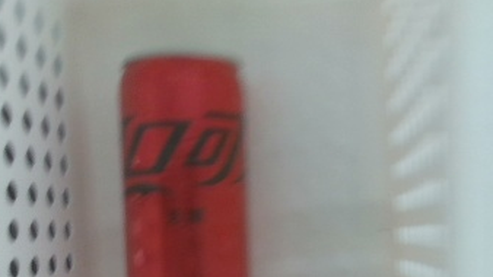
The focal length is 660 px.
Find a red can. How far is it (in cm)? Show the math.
Position in the image: (185, 216)
Opposite edges: (126, 221), (245, 216)
Size in the image = √((245 − 126)² + (221 − 216)²) = 119 px
Physical size ≈ 4.8 cm
Distance = focal length × physical size / size in the image = 660 × 4.8 / 119 = 26.6 cm
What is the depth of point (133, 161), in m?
0.27
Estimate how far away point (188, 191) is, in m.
0.26
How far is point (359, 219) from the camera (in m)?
0.32
